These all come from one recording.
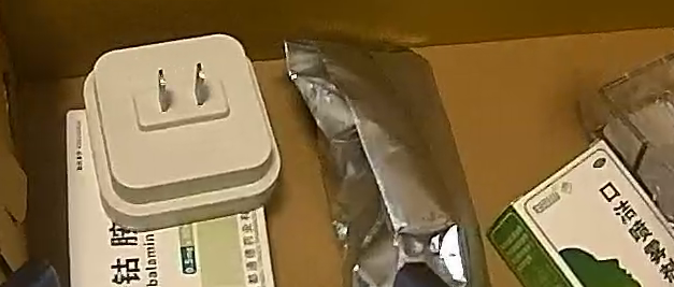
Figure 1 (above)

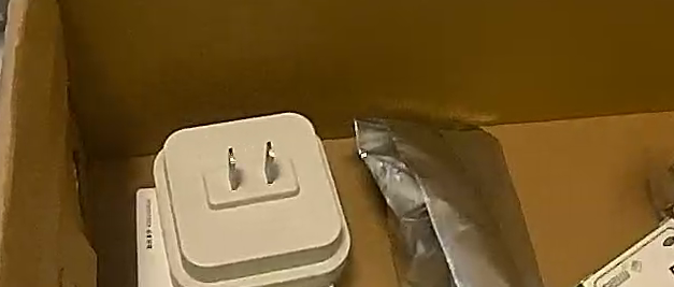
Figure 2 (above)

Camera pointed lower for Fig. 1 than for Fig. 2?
yes
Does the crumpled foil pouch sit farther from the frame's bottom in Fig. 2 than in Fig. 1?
no
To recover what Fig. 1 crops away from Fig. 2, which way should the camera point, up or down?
up
